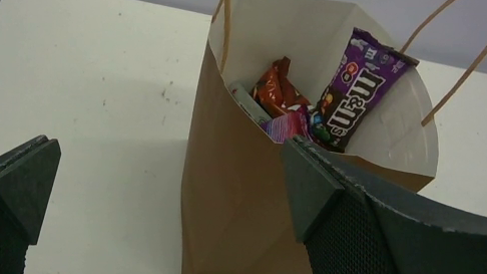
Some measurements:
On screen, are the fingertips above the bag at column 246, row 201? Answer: Yes
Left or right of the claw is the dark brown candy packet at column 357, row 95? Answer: Right
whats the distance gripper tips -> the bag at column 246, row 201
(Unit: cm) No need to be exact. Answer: ~15 centimetres
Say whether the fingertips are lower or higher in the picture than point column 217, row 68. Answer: Lower
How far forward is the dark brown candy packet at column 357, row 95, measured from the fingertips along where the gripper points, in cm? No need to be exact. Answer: ~15 centimetres
